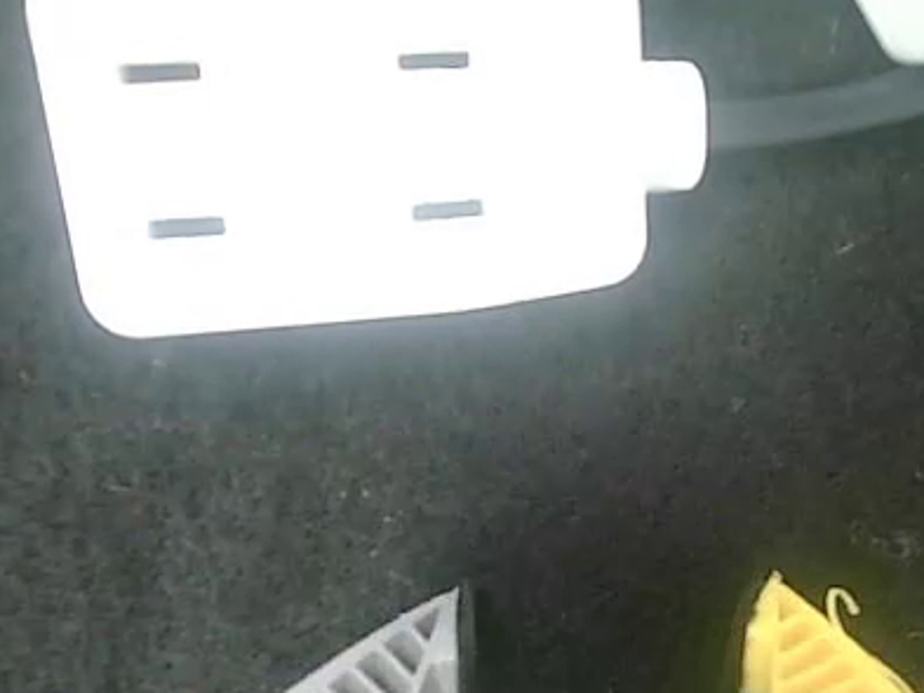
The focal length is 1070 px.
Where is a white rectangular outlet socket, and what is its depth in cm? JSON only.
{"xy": [353, 125], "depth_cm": 8.7}
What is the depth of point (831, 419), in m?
0.118
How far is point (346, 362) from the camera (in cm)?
11.2
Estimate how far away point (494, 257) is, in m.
0.093
